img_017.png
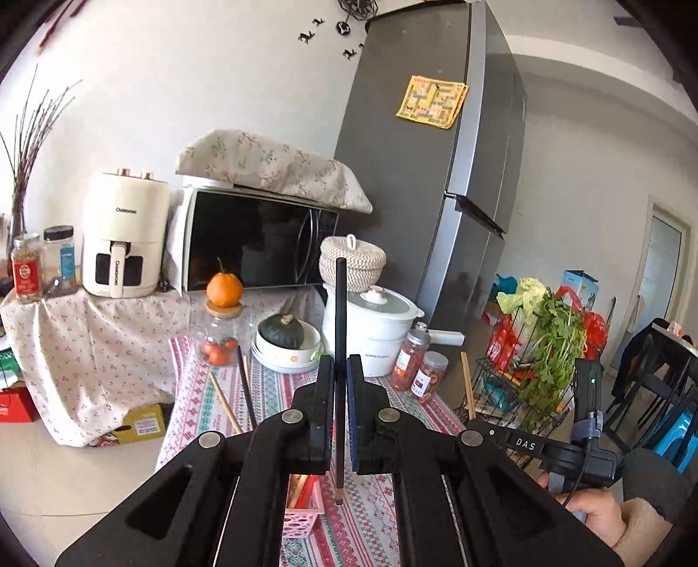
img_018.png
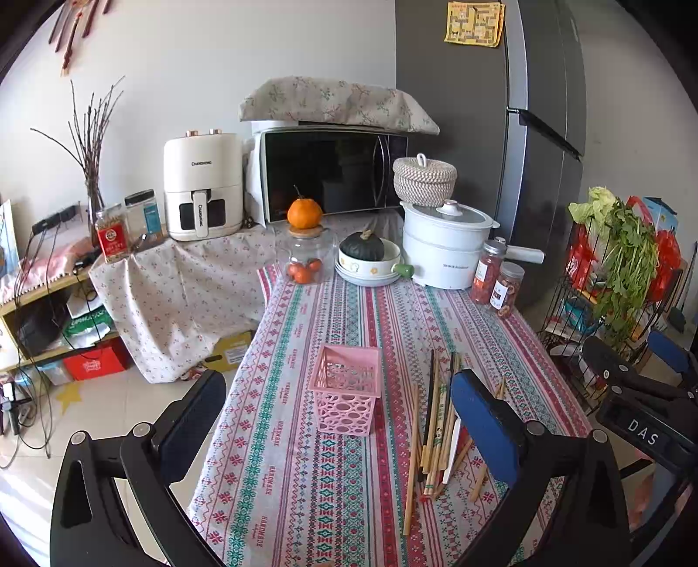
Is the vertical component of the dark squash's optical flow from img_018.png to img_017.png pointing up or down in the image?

down

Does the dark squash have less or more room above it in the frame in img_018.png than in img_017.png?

less

